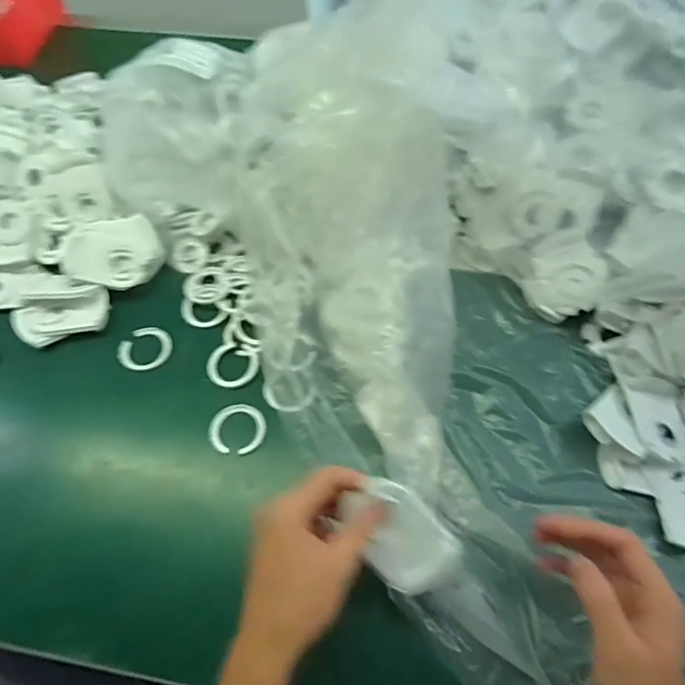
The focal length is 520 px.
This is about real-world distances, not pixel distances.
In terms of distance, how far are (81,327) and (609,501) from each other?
1.852 feet

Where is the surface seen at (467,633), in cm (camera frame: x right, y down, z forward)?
(9.8, 22.7, 40.4)

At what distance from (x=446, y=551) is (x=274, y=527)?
0.13 metres

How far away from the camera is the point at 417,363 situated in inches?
20.25

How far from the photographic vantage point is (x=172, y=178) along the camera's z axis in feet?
1.95

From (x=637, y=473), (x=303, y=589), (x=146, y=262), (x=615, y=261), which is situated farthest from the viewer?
(x=146, y=262)

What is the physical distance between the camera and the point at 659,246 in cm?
52.1

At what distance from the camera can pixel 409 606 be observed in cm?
42.1

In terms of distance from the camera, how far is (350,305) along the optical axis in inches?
21.15

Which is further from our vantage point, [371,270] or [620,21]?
[620,21]

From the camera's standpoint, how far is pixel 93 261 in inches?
22.92

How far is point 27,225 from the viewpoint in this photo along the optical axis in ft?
2.06

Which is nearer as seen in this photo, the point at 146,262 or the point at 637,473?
the point at 637,473

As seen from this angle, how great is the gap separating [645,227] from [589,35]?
0.27 meters

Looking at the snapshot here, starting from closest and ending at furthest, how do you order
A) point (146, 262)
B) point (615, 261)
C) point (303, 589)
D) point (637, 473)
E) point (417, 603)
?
point (303, 589)
point (417, 603)
point (637, 473)
point (615, 261)
point (146, 262)

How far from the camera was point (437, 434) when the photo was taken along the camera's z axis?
488 millimetres

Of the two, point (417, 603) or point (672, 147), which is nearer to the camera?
point (417, 603)

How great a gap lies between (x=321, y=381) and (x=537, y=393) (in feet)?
0.71

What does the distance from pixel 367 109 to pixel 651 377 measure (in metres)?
0.38

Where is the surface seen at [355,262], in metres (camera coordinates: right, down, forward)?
(0.013, -0.082, 0.532)

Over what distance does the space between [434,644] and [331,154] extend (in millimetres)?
443

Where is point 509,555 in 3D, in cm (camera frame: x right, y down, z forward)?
(13.7, 17.4, 42.4)

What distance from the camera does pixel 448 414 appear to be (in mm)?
502
